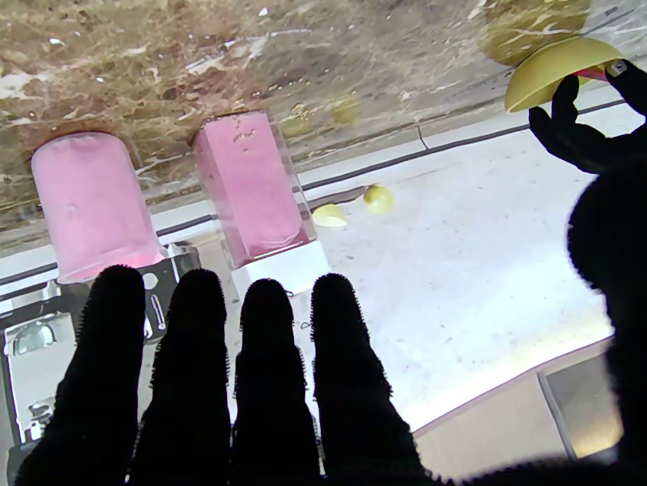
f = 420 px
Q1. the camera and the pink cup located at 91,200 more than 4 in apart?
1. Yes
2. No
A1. 1

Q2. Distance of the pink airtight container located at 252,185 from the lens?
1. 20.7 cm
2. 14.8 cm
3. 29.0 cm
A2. 3

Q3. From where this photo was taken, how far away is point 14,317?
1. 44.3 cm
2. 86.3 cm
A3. 1

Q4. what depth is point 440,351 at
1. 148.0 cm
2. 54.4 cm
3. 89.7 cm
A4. 2

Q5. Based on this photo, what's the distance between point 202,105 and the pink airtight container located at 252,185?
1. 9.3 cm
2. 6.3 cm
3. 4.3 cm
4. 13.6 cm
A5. 2

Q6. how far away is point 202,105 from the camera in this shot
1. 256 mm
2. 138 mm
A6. 1

